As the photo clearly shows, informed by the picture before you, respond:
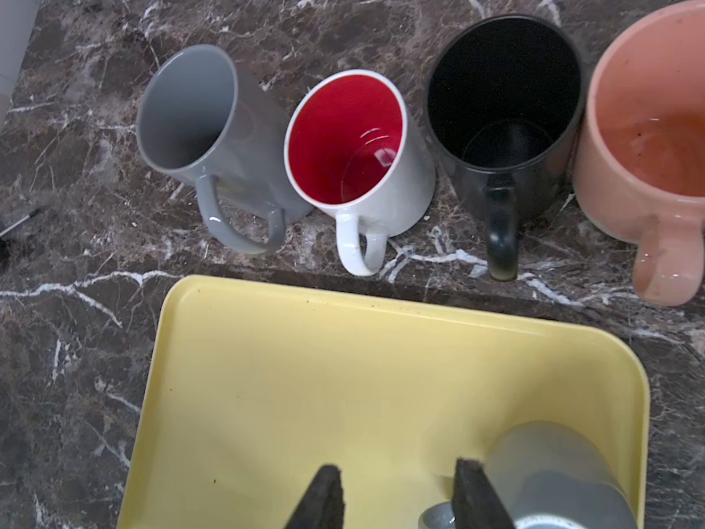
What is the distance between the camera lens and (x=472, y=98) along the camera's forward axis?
0.238m

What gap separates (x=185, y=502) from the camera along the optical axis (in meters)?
0.337

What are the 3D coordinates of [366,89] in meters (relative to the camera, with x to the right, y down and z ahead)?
(0.011, -0.107, 0.250)

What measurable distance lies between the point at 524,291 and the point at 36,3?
31.67 inches

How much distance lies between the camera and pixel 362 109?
0.267 m

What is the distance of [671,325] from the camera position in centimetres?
21.1

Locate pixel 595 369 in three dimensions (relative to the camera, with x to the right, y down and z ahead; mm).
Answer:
(151, 61, 220)

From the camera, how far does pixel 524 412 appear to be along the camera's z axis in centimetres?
23.5

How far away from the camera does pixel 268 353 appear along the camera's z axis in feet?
1.073

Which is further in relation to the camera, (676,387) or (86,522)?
(86,522)

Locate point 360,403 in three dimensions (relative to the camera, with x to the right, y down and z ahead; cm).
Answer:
(0.8, 9.6, 28.5)

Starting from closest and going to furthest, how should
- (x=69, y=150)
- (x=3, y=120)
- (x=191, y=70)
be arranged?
(x=191, y=70) → (x=69, y=150) → (x=3, y=120)

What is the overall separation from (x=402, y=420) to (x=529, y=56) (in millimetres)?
232

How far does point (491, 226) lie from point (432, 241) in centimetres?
9.3

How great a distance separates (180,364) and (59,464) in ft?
0.563

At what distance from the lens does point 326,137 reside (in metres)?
0.278

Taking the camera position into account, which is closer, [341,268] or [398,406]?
[398,406]

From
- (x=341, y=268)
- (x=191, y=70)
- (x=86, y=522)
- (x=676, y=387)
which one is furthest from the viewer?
(x=86, y=522)

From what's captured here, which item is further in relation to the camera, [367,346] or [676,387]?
[367,346]

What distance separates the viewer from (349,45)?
0.351 meters

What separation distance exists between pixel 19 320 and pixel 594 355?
581mm

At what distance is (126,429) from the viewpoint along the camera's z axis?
0.383 metres

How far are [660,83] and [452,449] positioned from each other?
0.241 meters
